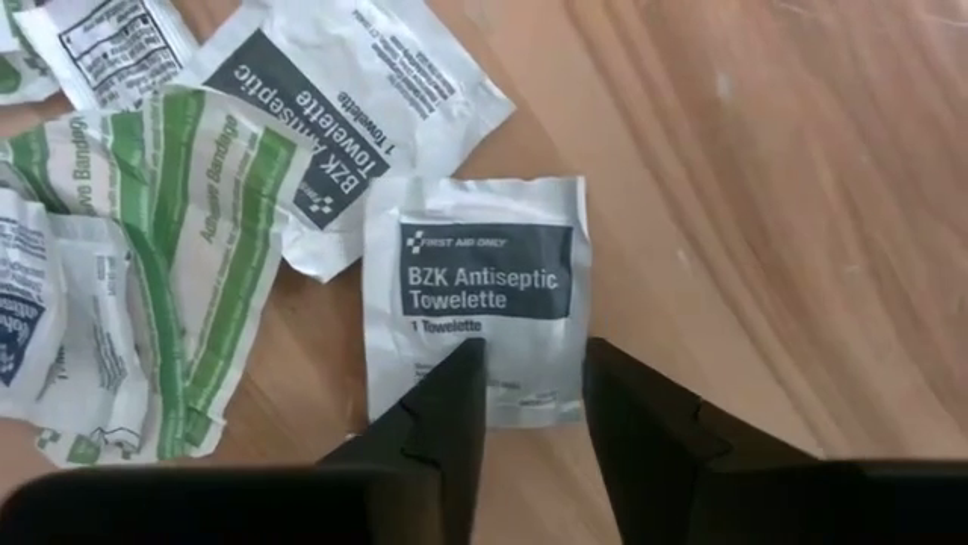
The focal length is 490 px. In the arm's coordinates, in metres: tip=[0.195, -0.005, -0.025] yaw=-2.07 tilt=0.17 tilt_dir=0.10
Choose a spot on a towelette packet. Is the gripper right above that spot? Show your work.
Towelette packet: pixel (481, 295)
Where the gripper would land: (542, 356)
Error right in the picture: about -0.013 m
Error up in the picture: about 0.014 m
Picture right, in the arm's axes = (cos(yaw), sin(yaw)) = (cos(-2.07), sin(-2.07)) = (-0.479, -0.878)
Picture up, in the arm's axes = (-sin(yaw), cos(yaw)) = (0.878, -0.479)
Move = error right * picture right + error up * picture up = -0.013 * (-0.479, -0.878) + 0.014 * (0.878, -0.479) = (0.019, 0.005) m
Target = tip + move = (0.195, -0.005) + (0.019, 0.005) = (0.214, 0.000) m
Distance to move = sqrt(0.019^2 + 0.005^2) = 0.01965 m
Lined up (within 0.02 m)? 0.01965 < 0.02, so yes
